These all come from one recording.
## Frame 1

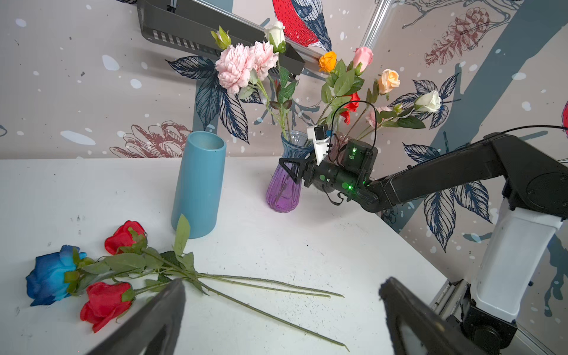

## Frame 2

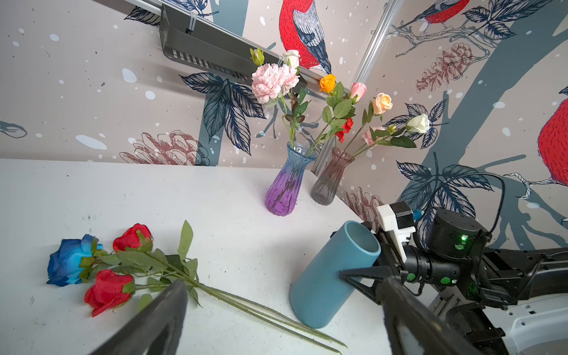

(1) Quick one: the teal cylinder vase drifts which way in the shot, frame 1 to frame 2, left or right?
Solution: Right.
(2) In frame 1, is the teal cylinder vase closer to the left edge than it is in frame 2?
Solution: Yes.
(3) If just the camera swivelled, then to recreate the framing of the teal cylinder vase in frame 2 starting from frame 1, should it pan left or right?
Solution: Left.
